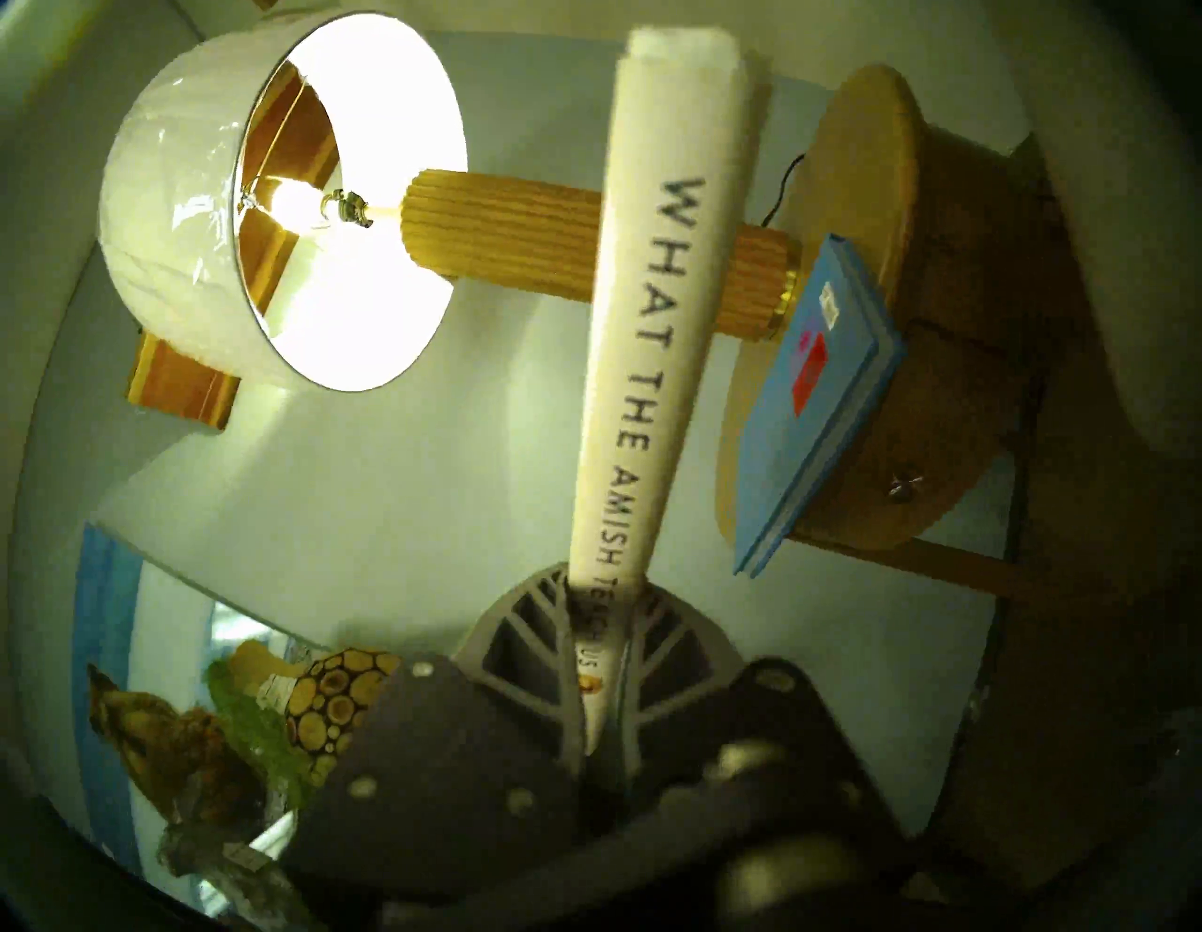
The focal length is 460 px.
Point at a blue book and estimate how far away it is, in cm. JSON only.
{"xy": [841, 354], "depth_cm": 23.6}
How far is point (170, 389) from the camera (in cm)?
75.9
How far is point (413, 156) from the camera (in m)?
0.66
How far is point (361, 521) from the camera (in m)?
0.83
